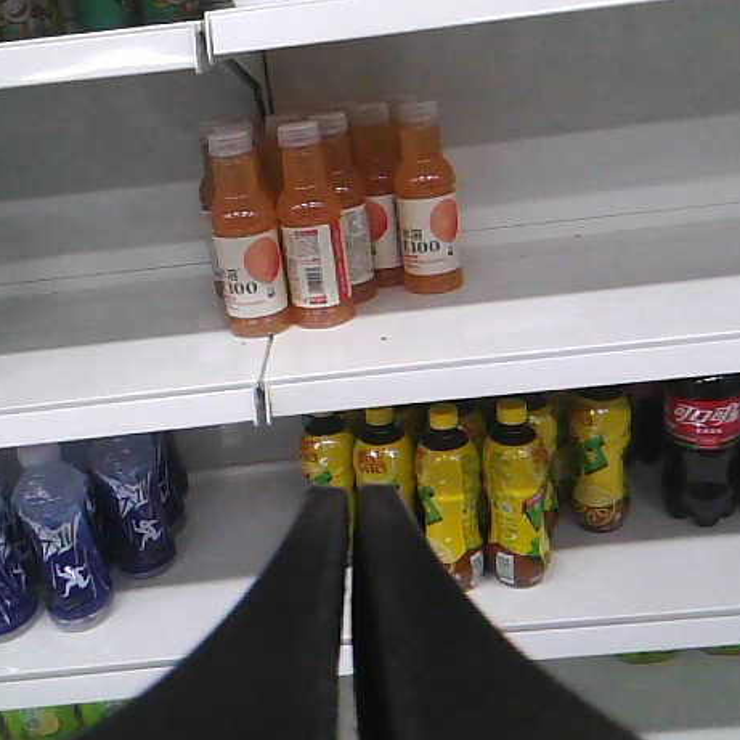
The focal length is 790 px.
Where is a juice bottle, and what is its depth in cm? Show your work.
Position in the image: (426, 182)
Edge pixels: (417, 103), (435, 292)
Apparent size = √((435 − 417)² + (292 − 103)²) = 190 px
True size ≈ 19.4 cm
Distance = focal length × true size / apparent size = 790 × 19.4 / 190 = 80.7 cm
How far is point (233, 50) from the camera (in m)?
0.570
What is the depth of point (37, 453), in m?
0.815
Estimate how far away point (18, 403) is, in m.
0.714
